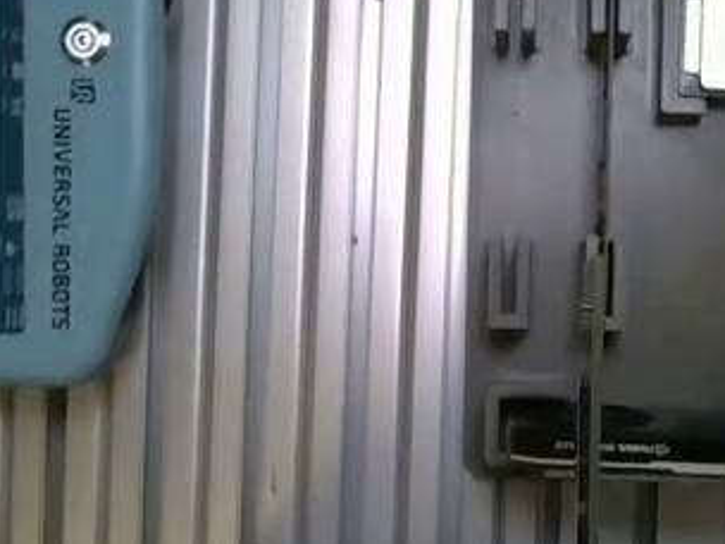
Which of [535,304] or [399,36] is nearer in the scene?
[535,304]

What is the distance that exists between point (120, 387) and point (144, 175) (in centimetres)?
9.0

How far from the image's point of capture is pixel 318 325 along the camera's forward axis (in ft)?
1.266

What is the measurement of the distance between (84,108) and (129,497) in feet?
0.496

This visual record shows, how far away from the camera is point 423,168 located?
1.268ft

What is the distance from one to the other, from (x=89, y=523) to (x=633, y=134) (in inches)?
10.52

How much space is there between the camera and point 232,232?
393mm

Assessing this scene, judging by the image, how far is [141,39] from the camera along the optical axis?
1.189 ft

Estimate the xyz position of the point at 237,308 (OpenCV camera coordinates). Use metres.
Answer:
(-0.049, 0.016, 0.390)

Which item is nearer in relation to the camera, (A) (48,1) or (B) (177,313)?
(A) (48,1)

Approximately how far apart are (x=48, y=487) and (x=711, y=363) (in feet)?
0.889

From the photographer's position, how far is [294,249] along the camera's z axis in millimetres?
390

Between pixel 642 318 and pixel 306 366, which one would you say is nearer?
pixel 642 318

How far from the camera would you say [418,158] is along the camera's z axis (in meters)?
0.387

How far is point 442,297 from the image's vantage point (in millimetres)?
380

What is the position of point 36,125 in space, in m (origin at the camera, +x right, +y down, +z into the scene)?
(-0.115, -0.051, 0.365)

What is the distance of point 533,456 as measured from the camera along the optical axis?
29.3cm

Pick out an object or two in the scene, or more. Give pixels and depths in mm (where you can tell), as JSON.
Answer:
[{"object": "gray parts tray", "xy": [702, 251], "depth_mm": 356}, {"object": "ram", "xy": [590, 509]}]
